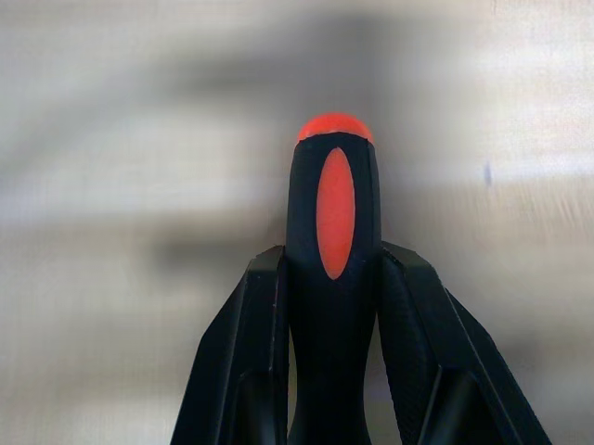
Say which is nearer to the lens: point (32,386) or point (268,38).
Should be point (32,386).
Please determine how far apart point (362,42) and point (171,119) are.
Roughly 6.8 cm.
Note to self: check how much farther point (529,235) is from the camera than point (280,313).
Just about 3.8 cm.
Along the viewing direction, how far away is point (208,146)?
Point (208,146) sits about 11.4 cm away.
